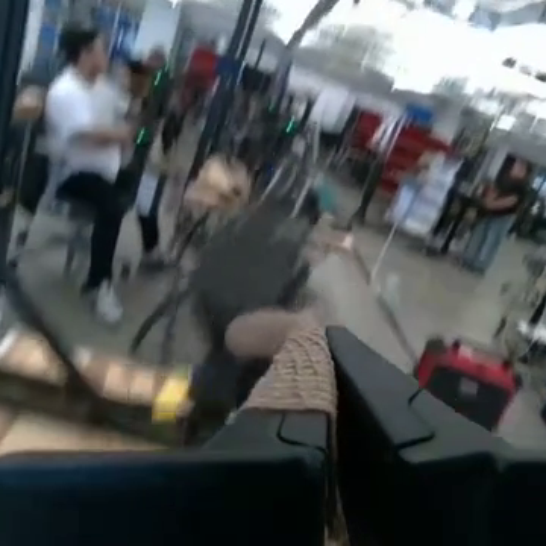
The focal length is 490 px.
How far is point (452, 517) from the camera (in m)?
0.045
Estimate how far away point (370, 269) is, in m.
4.485
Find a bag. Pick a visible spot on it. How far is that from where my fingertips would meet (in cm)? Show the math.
Where the fingertips would meet: pixel (319, 352), depth: about 10.9 cm
Bag: pixel (466, 376), depth: about 254.0 cm
Forward = object depth - fingertip depth = 254.0 - 10.9 = 243.1 cm
Right of the fingertips: about 100.2 cm
Down from the fingertips: about 54.4 cm
Distance = sqrt(forward^2 + right^2 + down^2) = sqrt(243.1^2 + 100.2^2 + 54.4^2) = 268.5 cm
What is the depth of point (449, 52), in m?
4.301
